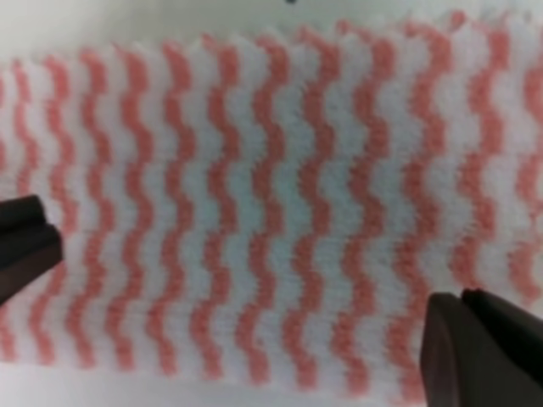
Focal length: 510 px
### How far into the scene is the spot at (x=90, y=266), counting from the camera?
I'd say 171mm.

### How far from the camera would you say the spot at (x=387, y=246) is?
Its depth is about 146mm.

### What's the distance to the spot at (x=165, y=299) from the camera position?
It's 165mm away.

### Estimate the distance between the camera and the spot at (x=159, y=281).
Estimated at 165mm.

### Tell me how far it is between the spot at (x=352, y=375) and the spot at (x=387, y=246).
Around 38mm.

